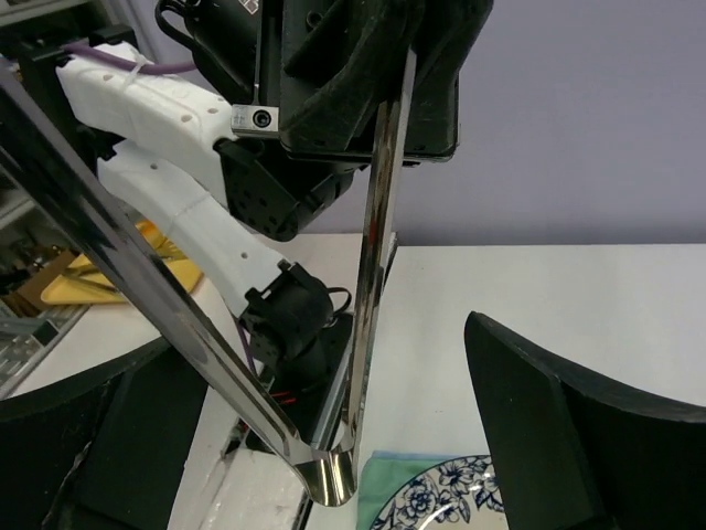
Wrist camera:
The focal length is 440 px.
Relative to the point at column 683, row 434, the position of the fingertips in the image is higher.
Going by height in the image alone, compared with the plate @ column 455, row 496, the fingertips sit higher.
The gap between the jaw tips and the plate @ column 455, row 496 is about 28.6 cm.
